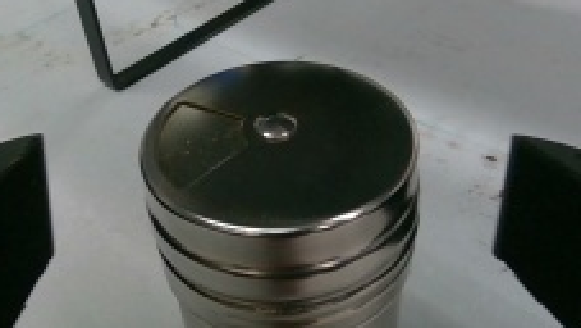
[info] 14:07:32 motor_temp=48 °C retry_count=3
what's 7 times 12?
84
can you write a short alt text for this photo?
a shiny round metal container stands on a pale surface between two dark gripper fingers.
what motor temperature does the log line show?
the log line shows a motor temperature of 48 °c.
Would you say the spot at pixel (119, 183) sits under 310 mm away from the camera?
Yes.
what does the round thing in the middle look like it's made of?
shiny metal, maybe stainless steel
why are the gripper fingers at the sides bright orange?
they aren't orange, the fingers at both sides are black.
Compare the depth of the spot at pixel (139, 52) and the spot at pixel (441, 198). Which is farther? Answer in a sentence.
I'd go with the spot at pixel (139, 52).
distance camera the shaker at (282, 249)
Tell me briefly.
Somewhere near 71 mm.
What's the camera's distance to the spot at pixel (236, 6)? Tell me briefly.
Around 288 mm.
